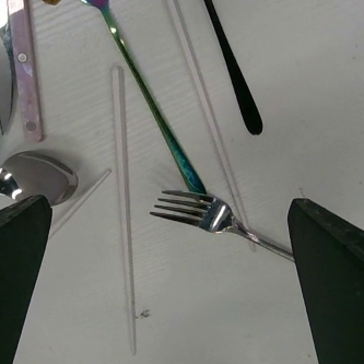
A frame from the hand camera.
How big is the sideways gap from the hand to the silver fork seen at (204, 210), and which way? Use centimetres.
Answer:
Right: 2.0 centimetres.
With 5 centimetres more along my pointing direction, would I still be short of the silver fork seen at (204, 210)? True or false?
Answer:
True.
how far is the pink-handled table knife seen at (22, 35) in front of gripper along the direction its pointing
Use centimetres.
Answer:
Approx. 15.7 centimetres.
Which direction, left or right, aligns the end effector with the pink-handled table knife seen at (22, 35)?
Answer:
Left.
